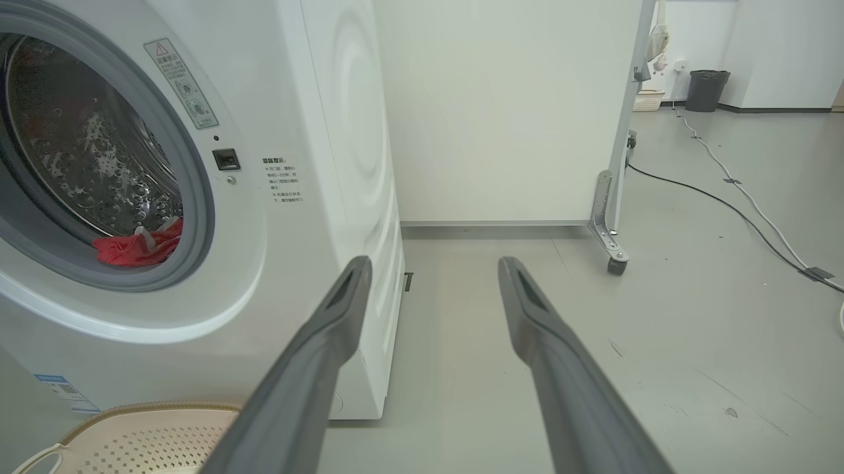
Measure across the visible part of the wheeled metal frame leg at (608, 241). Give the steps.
Real span: about 24.4 cm
Endpoints: (597, 184), (615, 273)
Span in the image = sqrt((615 - 597)^2 + (273 - 184)^2) = 91 px
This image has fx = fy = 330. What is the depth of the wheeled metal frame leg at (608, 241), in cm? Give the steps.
Distance from the camera = focal length * real span / span in the image = 330 * 24.4 / 91 = 88.5 cm
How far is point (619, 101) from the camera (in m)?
0.763
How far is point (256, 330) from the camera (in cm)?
40.8
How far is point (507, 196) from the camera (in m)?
0.926
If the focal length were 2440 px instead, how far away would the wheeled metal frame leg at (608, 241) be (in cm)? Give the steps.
Distance from the camera = focal length * real span / span in the image = 2440 * 24.4 / 91 = 654.2 cm
